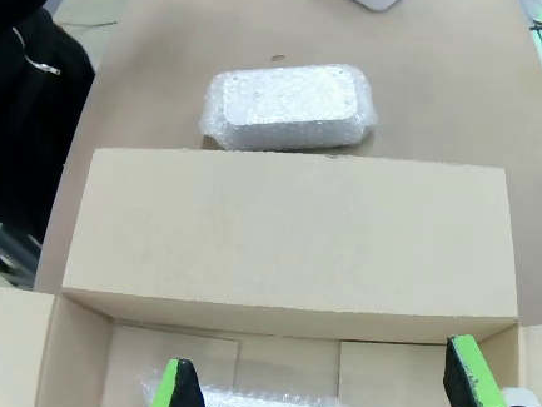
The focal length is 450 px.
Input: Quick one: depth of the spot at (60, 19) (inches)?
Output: 80.3 in.
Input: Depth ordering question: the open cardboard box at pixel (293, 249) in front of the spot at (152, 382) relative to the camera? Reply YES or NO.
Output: YES.
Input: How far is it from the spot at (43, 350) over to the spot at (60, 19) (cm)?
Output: 223.5 cm.
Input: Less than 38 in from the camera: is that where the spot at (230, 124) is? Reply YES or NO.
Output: YES.
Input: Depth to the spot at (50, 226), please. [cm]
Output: 46.4 cm.
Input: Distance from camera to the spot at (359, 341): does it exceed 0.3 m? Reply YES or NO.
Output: YES.
